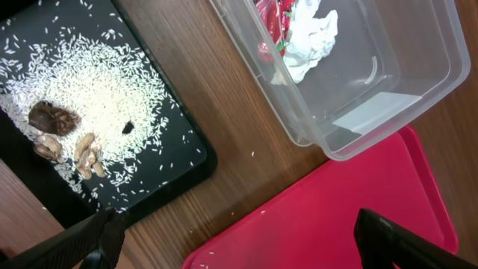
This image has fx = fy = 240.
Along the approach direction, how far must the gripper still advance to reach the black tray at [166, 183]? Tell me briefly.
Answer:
18.5 cm more.
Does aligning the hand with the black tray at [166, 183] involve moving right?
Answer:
nope
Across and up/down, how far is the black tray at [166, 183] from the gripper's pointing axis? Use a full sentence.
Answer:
The gripper should go 9.4 cm to the left and 12.3 cm down.
